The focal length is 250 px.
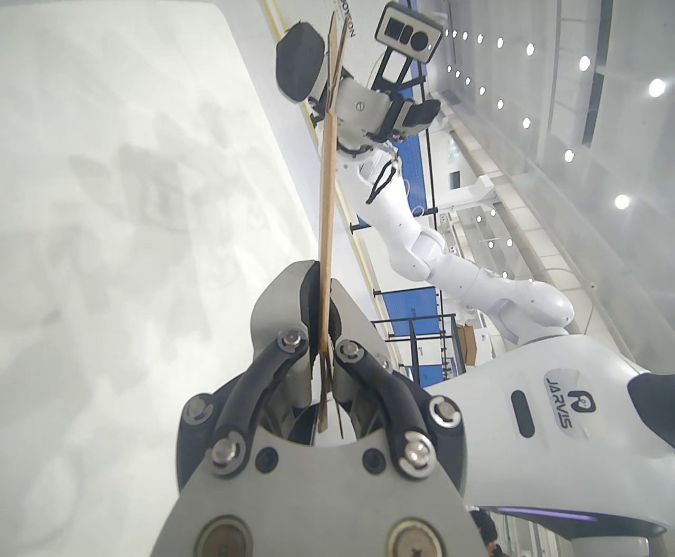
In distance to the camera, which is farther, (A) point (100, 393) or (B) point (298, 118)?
(B) point (298, 118)

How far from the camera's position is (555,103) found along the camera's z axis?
3.552m

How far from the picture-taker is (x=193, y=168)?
1.112ft

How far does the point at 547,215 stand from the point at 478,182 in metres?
1.431

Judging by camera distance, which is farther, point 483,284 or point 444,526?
point 483,284

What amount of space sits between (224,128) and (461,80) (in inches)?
293.95

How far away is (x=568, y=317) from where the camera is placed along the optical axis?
47.5 cm

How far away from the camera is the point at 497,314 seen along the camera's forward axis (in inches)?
22.21

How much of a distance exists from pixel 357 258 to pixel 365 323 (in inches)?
140.20

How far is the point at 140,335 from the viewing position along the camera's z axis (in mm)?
248

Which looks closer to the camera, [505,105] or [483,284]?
[483,284]

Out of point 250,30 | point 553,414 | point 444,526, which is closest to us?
point 444,526

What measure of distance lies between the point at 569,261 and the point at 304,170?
4686 mm

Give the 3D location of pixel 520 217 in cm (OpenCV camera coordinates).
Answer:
(379.1, -124.8, 466.5)

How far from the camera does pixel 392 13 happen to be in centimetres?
23.5

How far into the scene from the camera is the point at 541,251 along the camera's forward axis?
4321mm

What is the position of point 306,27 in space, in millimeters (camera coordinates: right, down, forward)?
(-13, -212, 196)

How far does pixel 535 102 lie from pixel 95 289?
6.103 meters

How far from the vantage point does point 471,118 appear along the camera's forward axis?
17.895 ft

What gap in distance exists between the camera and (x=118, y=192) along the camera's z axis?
0.794 ft

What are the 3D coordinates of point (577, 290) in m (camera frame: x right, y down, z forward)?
(4.103, 0.120, 3.826)

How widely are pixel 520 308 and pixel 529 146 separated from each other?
18.647ft

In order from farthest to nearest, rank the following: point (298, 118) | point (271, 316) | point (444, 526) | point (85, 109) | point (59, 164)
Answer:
point (298, 118), point (85, 109), point (59, 164), point (271, 316), point (444, 526)
